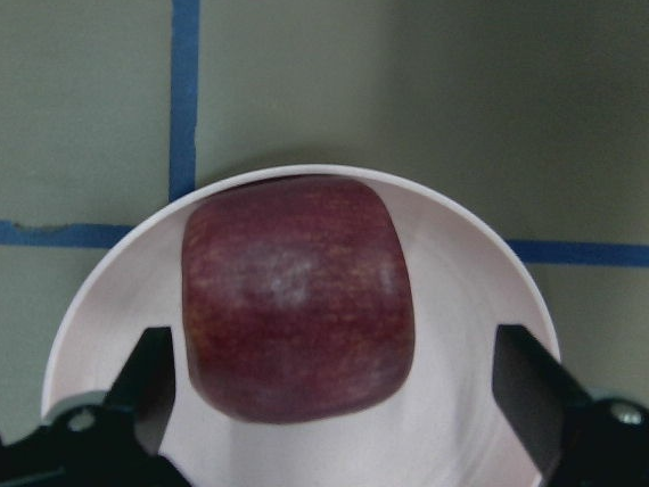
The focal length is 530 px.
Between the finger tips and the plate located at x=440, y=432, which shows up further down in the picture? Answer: The plate located at x=440, y=432 is further down in the picture.
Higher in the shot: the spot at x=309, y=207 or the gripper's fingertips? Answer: In the shot, the spot at x=309, y=207 appears higher than the gripper's fingertips.
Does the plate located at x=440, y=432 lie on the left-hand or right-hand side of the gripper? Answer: The plate? right.
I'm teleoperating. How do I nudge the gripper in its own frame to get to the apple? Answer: 0.4 inches to the left, 0.7 inches up and 0.9 inches back in the gripper frame.
